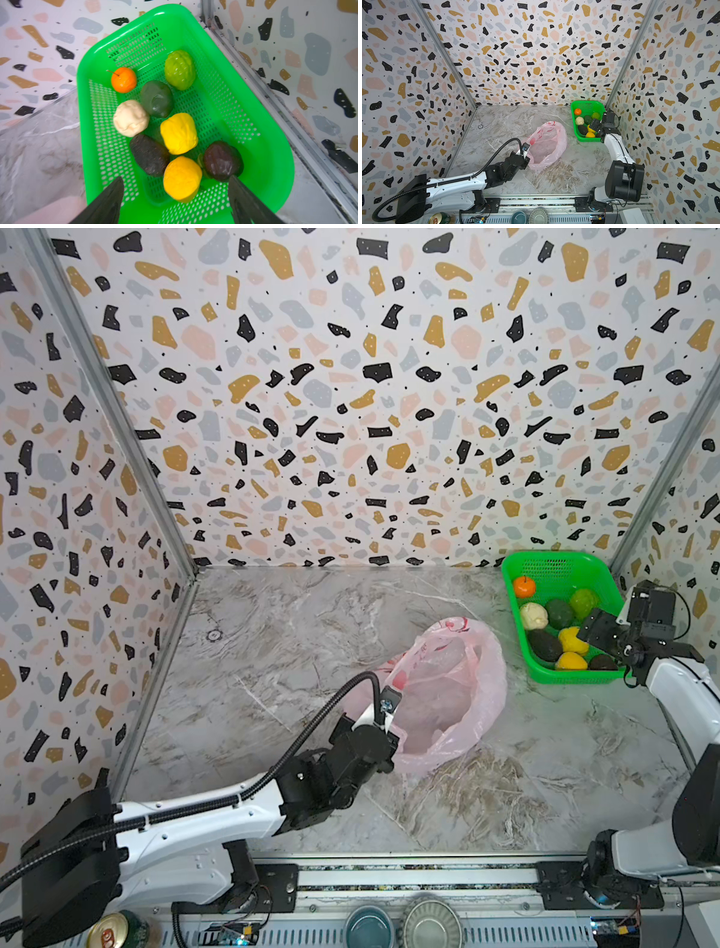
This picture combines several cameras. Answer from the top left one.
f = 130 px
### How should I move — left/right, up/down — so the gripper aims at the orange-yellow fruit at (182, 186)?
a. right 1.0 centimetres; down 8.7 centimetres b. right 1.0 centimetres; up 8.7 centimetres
a

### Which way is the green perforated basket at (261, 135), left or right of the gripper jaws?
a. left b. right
b

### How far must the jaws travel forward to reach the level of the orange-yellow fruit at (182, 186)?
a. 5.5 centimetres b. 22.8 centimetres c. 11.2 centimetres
a

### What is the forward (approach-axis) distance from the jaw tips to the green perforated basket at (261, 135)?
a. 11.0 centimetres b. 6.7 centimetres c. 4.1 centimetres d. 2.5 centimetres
b

